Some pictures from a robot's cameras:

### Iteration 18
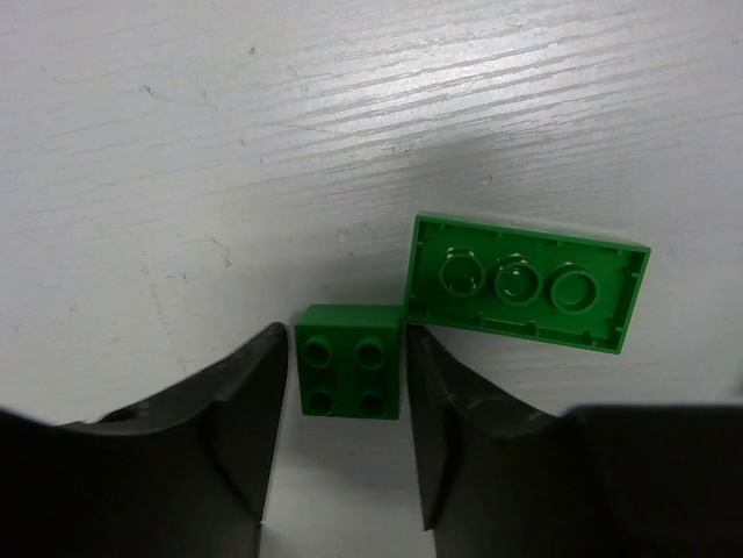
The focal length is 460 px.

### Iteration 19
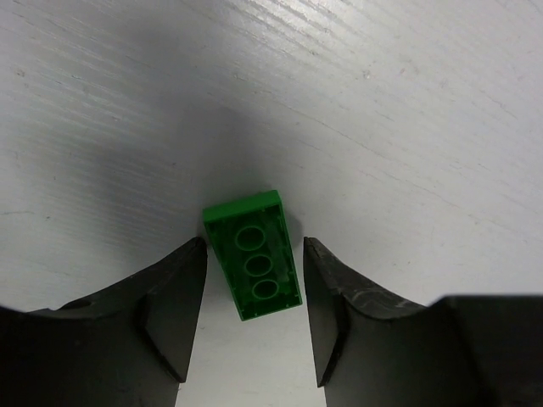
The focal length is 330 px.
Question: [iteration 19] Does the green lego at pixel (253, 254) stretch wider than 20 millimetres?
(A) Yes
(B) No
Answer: A

